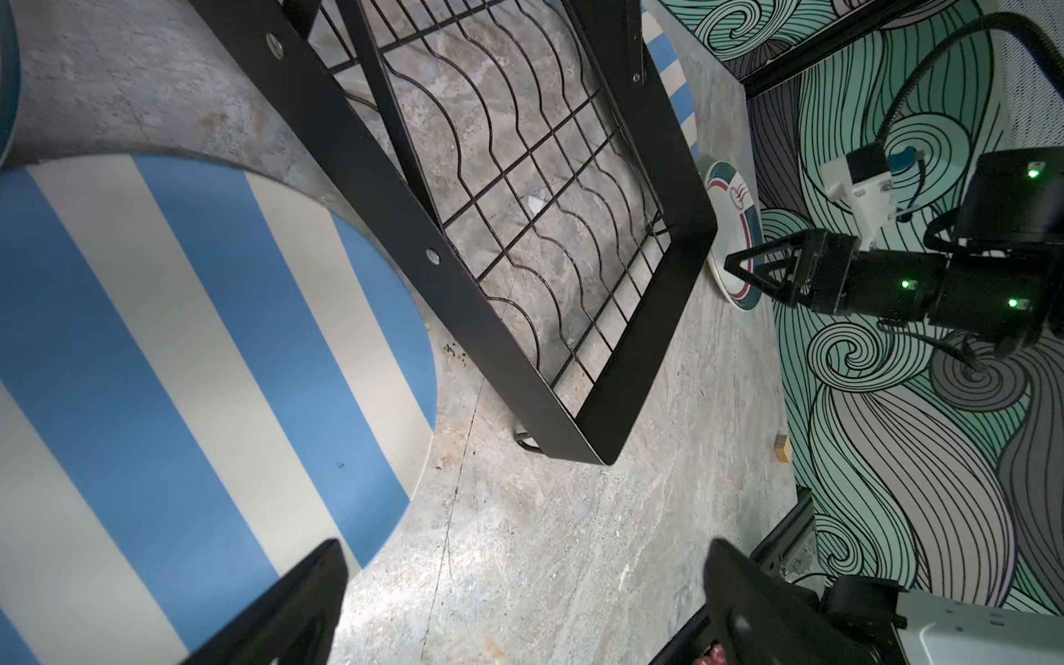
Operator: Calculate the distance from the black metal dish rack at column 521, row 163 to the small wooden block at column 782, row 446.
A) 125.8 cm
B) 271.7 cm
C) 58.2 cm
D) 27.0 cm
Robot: C
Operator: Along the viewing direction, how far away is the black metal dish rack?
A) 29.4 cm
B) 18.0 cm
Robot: A
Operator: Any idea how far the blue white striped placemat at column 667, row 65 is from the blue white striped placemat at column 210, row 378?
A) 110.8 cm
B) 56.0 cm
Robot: B
